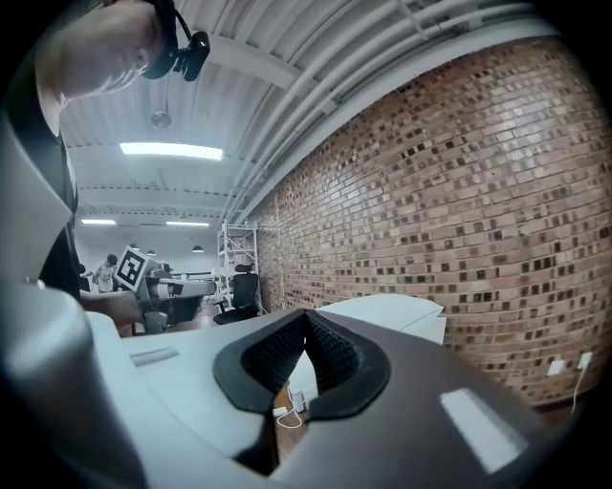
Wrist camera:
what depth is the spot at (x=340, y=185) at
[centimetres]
118.4 cm

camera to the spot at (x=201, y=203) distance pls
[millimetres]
3353 mm

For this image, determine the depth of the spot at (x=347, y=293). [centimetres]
111.3 cm

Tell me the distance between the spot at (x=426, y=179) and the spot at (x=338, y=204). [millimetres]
691 mm

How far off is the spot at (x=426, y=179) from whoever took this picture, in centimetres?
66.5 cm

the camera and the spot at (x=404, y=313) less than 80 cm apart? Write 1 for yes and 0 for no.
1

